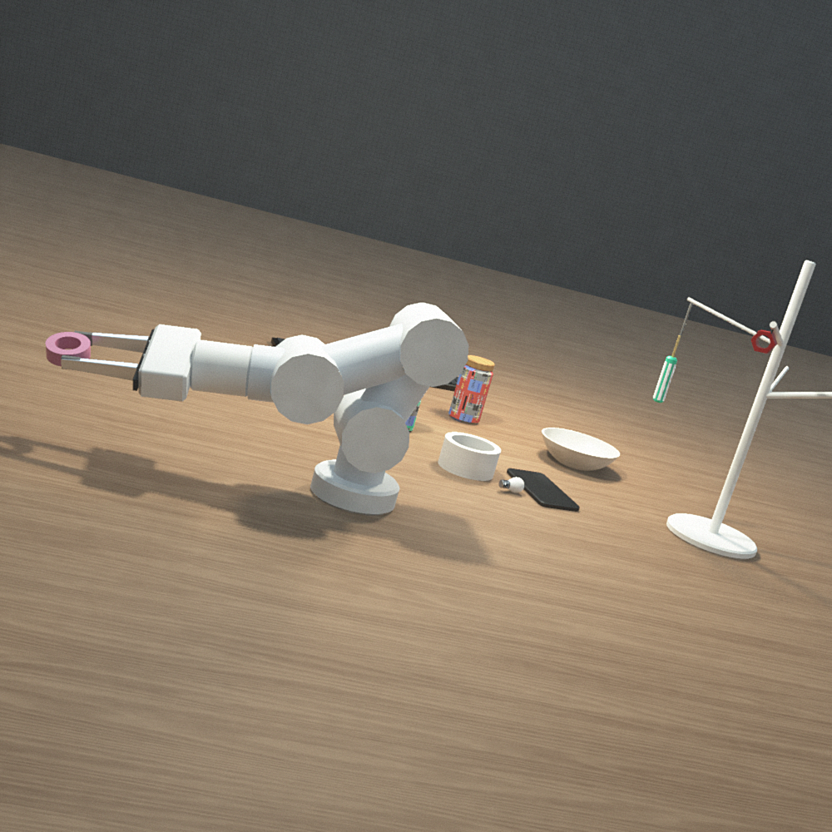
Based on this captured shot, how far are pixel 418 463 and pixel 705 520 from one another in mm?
508

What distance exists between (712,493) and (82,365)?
1.245m

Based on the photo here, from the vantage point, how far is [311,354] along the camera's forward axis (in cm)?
129.5

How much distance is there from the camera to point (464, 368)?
200.7 centimetres

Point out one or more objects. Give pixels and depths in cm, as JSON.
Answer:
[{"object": "bowl", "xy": [580, 445], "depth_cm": 200.5}, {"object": "phone", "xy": [544, 490], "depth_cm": 170.9}]

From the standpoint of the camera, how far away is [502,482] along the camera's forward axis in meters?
1.663

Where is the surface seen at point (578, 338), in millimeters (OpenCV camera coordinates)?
(561, -268, 3550)

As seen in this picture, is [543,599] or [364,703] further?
[543,599]

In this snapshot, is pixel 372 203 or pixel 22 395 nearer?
pixel 22 395

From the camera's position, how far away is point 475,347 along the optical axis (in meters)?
2.861

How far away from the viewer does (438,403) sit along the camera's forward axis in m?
2.123

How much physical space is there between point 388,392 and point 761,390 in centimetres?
64.3

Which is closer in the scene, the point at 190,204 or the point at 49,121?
the point at 190,204

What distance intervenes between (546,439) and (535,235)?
3.209 m

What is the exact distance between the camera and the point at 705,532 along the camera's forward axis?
1.701m

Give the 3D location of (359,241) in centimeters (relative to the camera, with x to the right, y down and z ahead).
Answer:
(-25.4, -78.9, 465.4)

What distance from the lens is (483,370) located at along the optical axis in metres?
1.998

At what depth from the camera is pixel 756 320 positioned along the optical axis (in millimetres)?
5185
